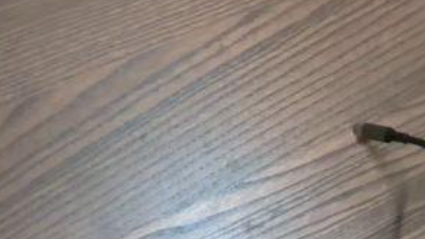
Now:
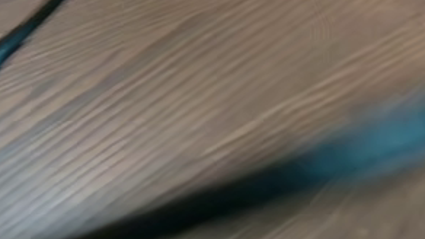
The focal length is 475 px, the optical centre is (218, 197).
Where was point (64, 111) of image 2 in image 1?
[273, 40]
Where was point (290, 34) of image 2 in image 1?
out of view
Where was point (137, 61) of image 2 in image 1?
out of view
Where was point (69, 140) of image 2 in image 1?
[274, 71]
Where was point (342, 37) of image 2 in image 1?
out of view
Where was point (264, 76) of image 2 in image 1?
out of view
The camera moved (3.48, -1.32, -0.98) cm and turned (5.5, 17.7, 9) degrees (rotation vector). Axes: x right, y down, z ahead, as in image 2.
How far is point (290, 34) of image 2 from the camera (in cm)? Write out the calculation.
In image 1: out of view, so can't triangulate
Depth ≈ 49.4 cm
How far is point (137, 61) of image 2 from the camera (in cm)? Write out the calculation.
In image 1: out of view, so can't triangulate
Depth ≈ 41.6 cm
